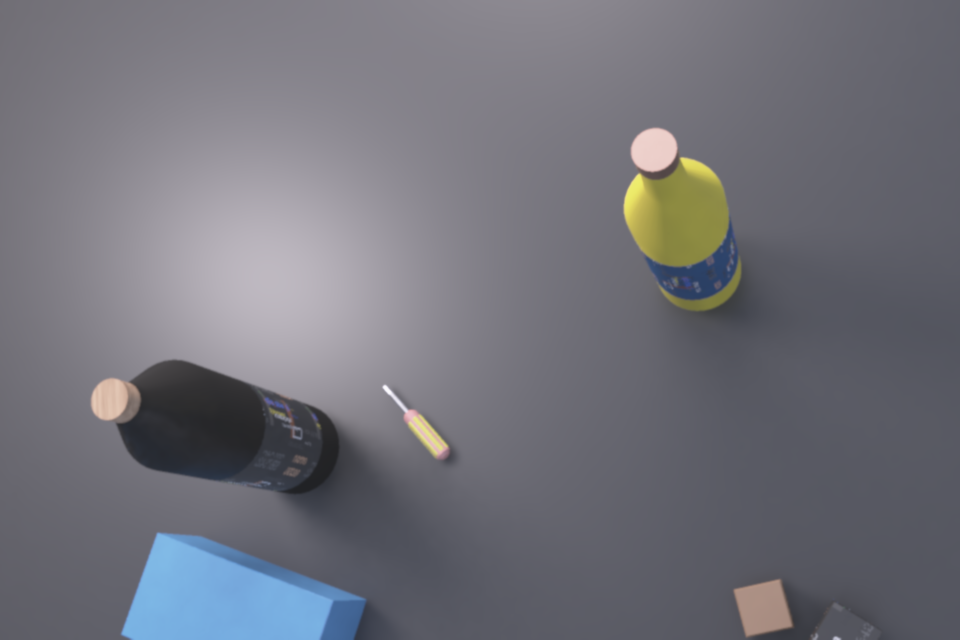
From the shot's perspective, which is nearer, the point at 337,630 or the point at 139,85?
the point at 337,630

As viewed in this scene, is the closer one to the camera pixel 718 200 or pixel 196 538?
pixel 718 200

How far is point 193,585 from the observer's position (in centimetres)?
100.2

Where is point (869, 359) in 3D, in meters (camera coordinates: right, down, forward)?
(0.334, 0.034, 0.957)

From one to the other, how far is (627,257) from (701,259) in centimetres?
18.1

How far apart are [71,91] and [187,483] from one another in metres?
0.481

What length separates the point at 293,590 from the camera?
974 millimetres

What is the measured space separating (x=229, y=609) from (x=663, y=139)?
56.7cm

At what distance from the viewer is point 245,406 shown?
0.904 meters

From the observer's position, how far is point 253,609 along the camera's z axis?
3.218 feet

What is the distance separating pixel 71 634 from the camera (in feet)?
3.652

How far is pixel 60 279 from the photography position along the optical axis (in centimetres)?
121.3

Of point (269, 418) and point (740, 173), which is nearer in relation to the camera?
point (269, 418)

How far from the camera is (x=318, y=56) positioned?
1183mm

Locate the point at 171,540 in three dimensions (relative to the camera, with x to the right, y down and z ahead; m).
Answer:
(-0.282, 0.201, 1.018)

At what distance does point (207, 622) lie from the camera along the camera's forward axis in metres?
0.990

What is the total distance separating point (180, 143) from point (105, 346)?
0.762ft
